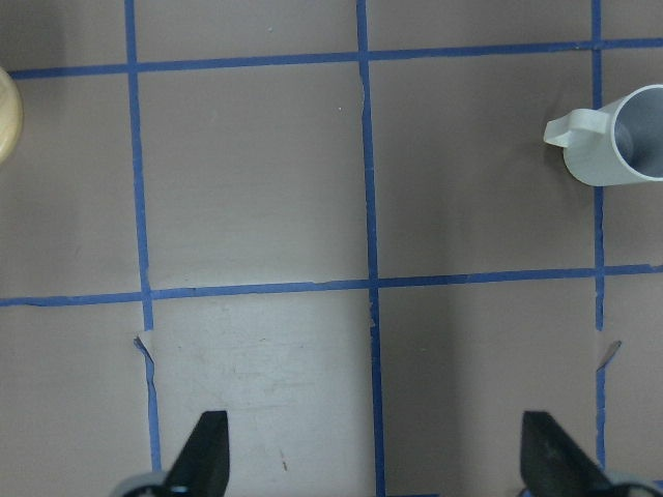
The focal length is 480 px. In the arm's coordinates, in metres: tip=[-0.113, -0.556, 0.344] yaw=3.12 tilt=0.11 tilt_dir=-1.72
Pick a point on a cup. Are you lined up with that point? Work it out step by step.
Cup: at (611, 144)
Spot straight below the gripper: (344, 301)
Error right in the image ≈ 0.228 m
Error up in the image ≈ 0.142 m
Image right, in the arm's axes = (cos(yaw), sin(yaw)) = (cos(3.12), sin(3.12)) = (-1.000, 0.022)
Image up, in the arm's axes = (-sin(yaw), cos(yaw)) = (-0.022, -1.000)
Move = error right × image right + error up × image up = 0.228 × (-1.000, 0.022) + 0.142 × (-0.022, -1.000) = (-0.231, -0.137) m
Goal = tip + move = (-0.113, -0.556) + (-0.231, -0.137) = (-0.344, -0.693) m
Length of the move = √((-0.231)² + (-0.137)²) = 0.269 m
Lined up (within 0.02 m)? 0.269 ≥ 0.02, so no
